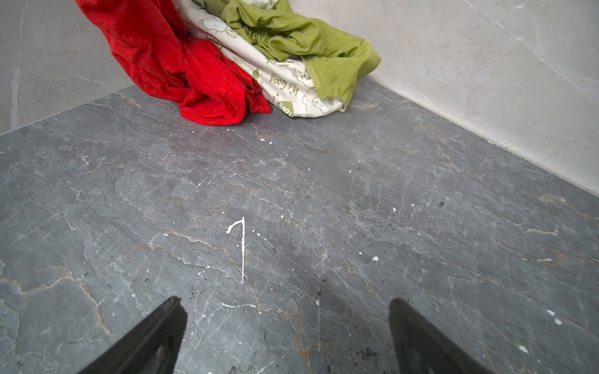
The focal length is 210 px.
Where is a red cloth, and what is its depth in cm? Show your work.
Pixel: (177, 66)
Edges: (141, 88), (191, 37)
Size in the image = √((191 − 141)² + (88 − 37)²) = 71 px
Real size ≈ 9.8 cm
Depth = focal length × real size ÷ size in the image = 210 × 9.8 ÷ 71 = 29.0 cm
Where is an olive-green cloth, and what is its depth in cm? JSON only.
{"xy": [340, 57], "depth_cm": 29.8}
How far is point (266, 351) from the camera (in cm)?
18.0
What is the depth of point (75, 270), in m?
0.210
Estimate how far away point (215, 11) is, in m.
0.284
